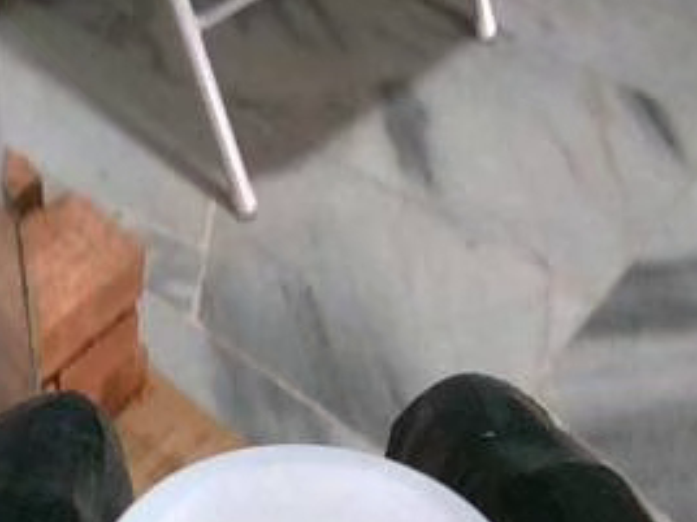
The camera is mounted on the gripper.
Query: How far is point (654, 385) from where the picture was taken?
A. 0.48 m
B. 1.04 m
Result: B
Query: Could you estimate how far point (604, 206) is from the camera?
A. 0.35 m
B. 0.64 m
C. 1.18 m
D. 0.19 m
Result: C
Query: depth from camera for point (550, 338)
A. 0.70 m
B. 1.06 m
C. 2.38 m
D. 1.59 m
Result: B
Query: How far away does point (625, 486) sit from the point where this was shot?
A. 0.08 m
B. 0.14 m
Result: A
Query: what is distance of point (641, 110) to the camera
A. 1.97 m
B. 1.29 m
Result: B
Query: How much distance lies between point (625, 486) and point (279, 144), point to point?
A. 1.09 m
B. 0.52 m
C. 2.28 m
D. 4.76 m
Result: A
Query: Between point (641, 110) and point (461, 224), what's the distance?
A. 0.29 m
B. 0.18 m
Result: A
